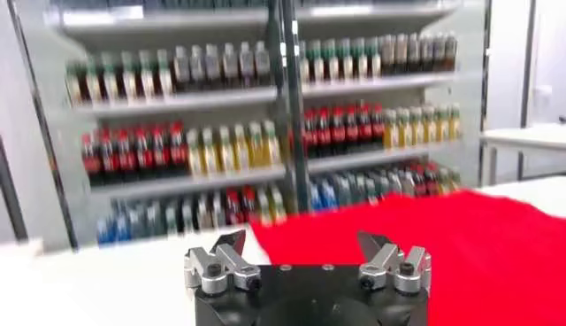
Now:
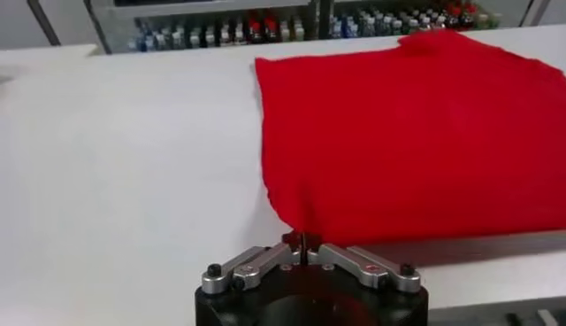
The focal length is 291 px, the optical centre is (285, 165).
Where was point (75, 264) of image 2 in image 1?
out of view
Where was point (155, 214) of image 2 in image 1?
out of view
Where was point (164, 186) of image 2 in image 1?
out of view
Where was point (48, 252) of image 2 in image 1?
out of view
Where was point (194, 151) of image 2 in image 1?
out of view
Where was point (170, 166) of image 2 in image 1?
out of view
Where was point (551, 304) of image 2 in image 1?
out of view
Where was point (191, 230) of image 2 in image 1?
out of view
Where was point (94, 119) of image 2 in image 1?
out of view
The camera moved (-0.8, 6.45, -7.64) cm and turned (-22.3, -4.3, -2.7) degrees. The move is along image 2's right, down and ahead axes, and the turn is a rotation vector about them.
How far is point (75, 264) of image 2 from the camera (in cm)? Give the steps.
Same point in image 1: out of view, so can't triangulate
Depth ~ 27.3 cm
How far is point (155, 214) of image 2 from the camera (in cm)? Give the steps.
Same point in image 1: out of view, so can't triangulate
Depth ~ 31.2 cm
